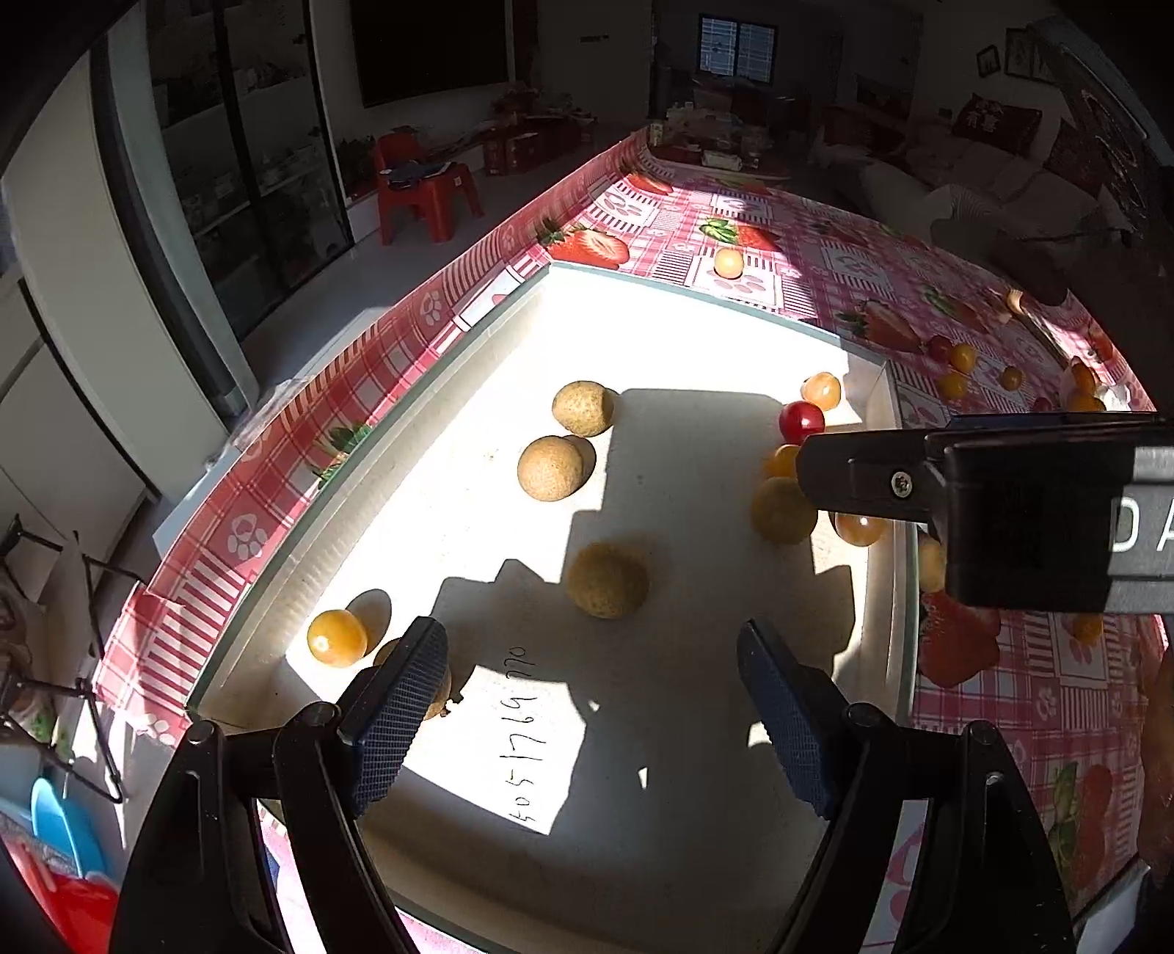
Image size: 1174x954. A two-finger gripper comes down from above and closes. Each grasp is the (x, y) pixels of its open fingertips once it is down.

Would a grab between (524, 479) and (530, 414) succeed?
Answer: No

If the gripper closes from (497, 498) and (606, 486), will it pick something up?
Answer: Yes

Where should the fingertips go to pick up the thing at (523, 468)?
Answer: [[468, 511], [624, 451]]

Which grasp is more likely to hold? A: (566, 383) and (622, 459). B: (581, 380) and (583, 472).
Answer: A

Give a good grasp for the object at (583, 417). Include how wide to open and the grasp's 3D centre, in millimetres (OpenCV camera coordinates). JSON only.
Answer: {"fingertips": [[506, 419], [658, 423]], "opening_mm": 68, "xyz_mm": [-4, -36, 200]}

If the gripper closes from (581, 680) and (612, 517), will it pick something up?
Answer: Yes

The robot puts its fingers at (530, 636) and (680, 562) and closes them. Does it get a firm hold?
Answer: Yes

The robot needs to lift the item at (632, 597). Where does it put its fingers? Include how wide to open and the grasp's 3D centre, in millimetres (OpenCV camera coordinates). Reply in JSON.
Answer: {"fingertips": [[588, 674], [625, 525]], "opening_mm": 57, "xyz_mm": [6, 31, 152]}

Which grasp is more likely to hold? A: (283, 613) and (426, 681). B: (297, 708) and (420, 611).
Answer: B

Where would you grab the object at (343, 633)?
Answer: [[332, 691], [368, 605]]

